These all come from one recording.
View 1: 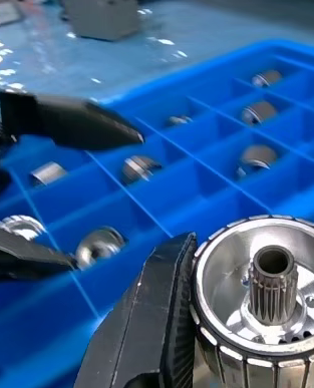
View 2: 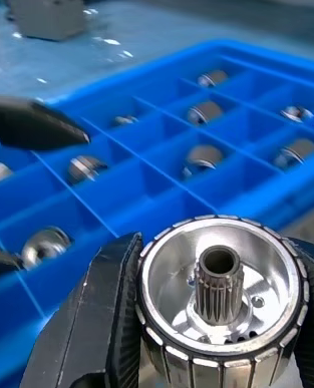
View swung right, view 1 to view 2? yes
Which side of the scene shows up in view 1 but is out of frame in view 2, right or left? left
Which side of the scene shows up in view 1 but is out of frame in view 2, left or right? left
